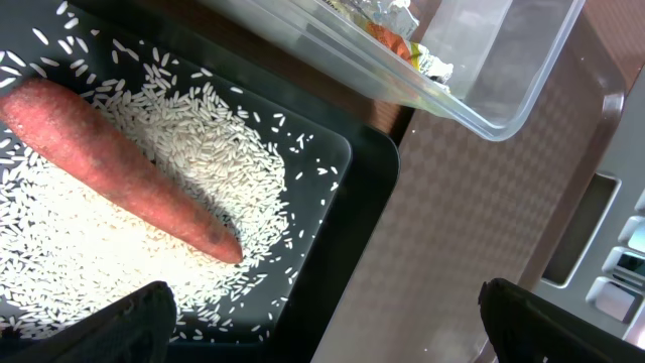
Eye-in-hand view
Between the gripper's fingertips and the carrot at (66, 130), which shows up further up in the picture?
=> The carrot at (66, 130)
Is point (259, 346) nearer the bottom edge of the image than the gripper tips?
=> Yep
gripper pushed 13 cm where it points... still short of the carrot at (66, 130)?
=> Nope
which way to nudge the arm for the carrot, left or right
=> Left
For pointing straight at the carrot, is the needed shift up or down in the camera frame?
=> Up
